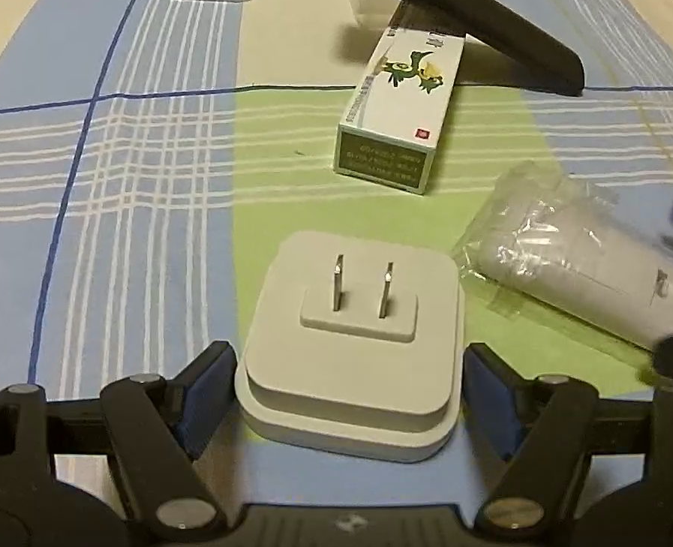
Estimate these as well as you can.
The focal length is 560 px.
Q1. What's the range from the camera to the surface at (580,90)?
A) 511 millimetres
B) 270 millimetres
C) 142 millimetres
D) 75 millimetres
A1. B

Q2. hey which is further back, the surface at (175,311) or the surface at (283,428)
A) the surface at (175,311)
B) the surface at (283,428)
A2. A

Q3. I'd like the distance from the camera to the white plug adapter at (357,339).
A) 93 millimetres
B) 144 millimetres
A3. B

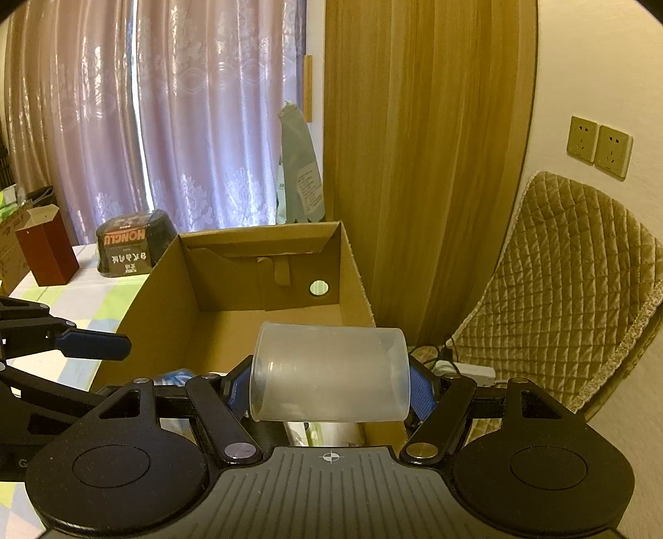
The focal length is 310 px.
Q4. What's the range from the camera to the translucent plastic cup at (329,373)?
A) 118 millimetres
B) 67 millimetres
C) 38 millimetres
A4. A

Q5. hey which is further back, the surface at (150,171) or the surface at (312,268)
A) the surface at (312,268)
B) the surface at (150,171)
A5. B

Q6. I'd like the distance from the camera to the surface at (577,143).
A) 431 millimetres
B) 1019 millimetres
C) 663 millimetres
A6. A

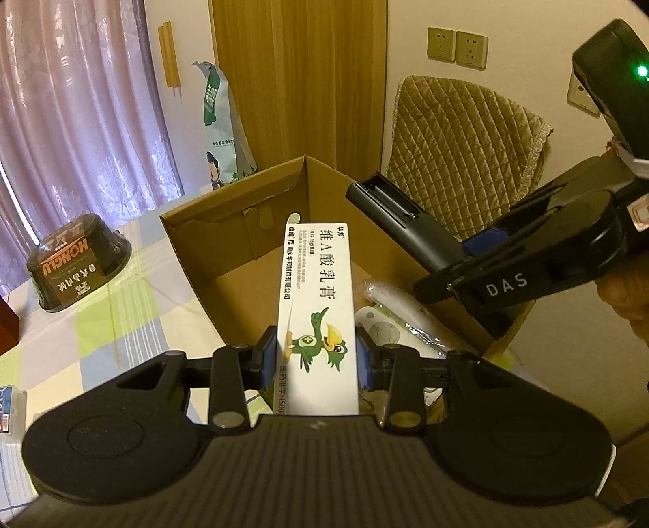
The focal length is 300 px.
Q7. What's the range from the camera to the surface at (310,75)?
A) 619 millimetres
B) 123 millimetres
C) 361 millimetres
D) 210 millimetres
A7. A

Q8. hey which is further back, the quilted chair at (467,150) or the white ointment carton at (316,301)
A) the quilted chair
B) the white ointment carton
A8. A

Q9. I'd like the distance from the camera to the surface at (136,154).
A) 1123 millimetres
B) 2027 millimetres
A9. A

